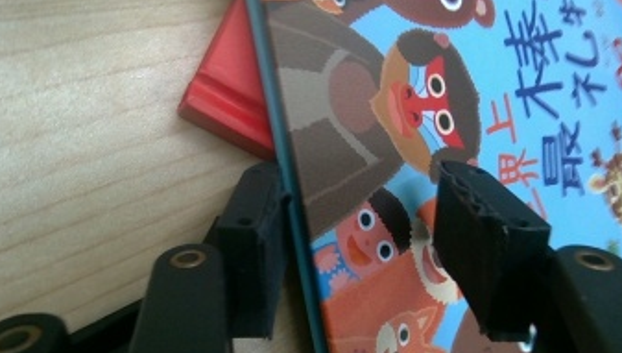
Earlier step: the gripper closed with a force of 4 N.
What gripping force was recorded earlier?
4 N
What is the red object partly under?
The red object is partly under the illustrated book.
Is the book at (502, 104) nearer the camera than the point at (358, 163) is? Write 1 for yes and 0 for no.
0
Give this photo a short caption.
Gripper reaching for an illustrated children's book
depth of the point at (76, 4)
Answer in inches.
3.7 inches.
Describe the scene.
A colourful book with cartoon animals and Chinese characters on its cover lies on a light wood-grain surface. Part of a red object shows beneath its edge. Black gripper fingers reach in from the bottom of the view.
